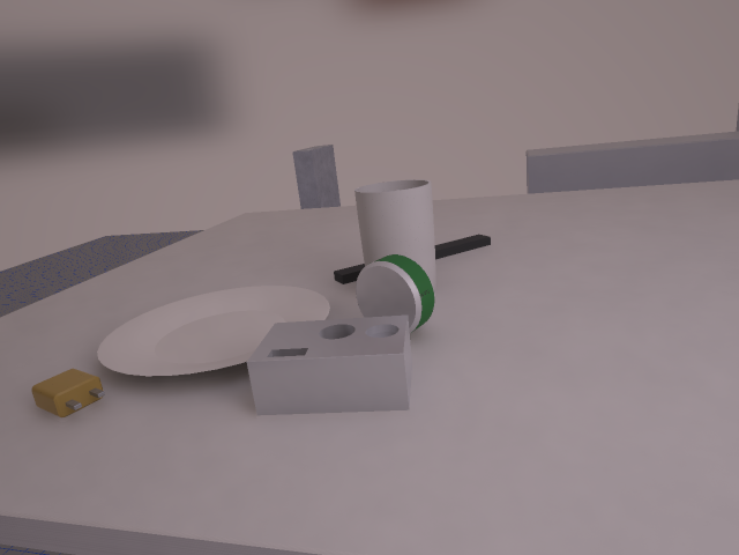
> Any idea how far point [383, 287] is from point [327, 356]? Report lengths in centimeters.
14.5
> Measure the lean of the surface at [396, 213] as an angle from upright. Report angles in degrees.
1
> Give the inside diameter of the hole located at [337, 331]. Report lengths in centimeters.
3.3
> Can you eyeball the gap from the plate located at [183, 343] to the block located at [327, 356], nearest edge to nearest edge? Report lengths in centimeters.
0.4
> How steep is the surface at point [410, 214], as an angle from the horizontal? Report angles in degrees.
89
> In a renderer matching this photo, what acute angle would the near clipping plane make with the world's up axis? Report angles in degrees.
17
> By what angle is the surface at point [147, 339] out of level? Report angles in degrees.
17
